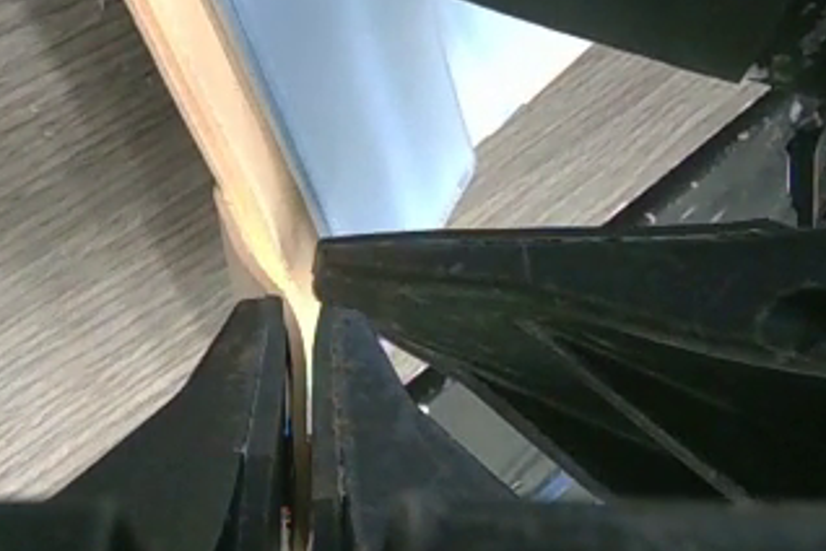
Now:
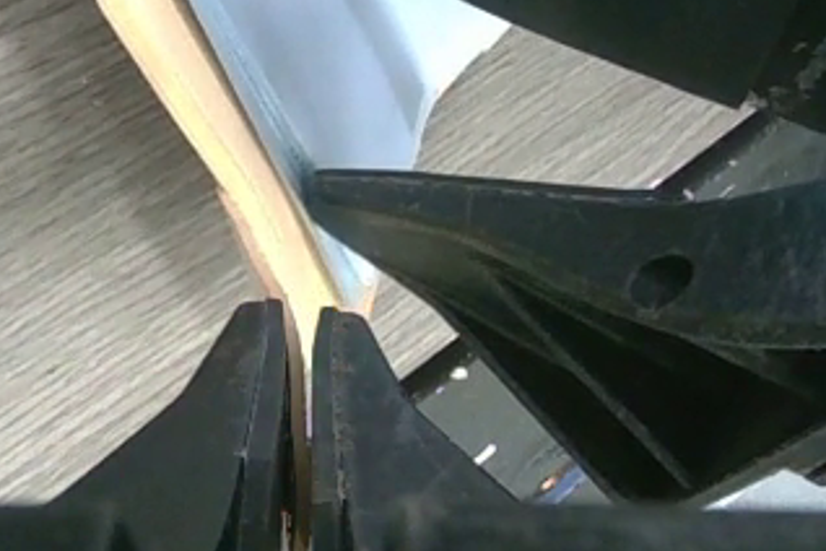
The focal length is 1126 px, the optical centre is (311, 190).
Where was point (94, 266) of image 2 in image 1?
[42, 313]
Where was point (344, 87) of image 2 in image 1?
[323, 119]
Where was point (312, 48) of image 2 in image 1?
[292, 77]
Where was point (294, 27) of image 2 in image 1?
[274, 55]
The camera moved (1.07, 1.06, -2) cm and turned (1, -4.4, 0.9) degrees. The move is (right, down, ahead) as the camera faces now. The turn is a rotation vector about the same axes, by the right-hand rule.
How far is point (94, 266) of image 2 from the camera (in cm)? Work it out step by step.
Match in image 1: (42, 313)
Lens distortion: small
Without the rotation = (42, 313) rotated by (-1, 4.4, -0.9) degrees = (134, 334)
Disparity in y = 334 - 266 = 68 px
Pixels from centre = 334 - 190 = 144 px
Depth = (focal length * move down - pixels from centre * move ahead) / disparity = (1126 * 1.06 - 144 * (-2)) / 68 = (1193.56 - (-288)) / 68 = 1481.56 / 68 = 21.8 cm
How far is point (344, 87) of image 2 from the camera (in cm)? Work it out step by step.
Match in image 1: (323, 119)
Lens distortion: small
Without the rotation = (323, 119) rotated by (-1, 4.4, -0.9) degrees = (409, 138)
Disparity in x = 409 - 344 = 65 px
Pixels from centre = 409 - 311 = 98 px
Depth = (focal length * move right - pixels from centre * move ahead) / disparity = (1126 * 1.07 - 98 * (-2)) / 65 = (1204.82 - (-196)) / 65 = 1400.82 / 65 = 21.6 cm
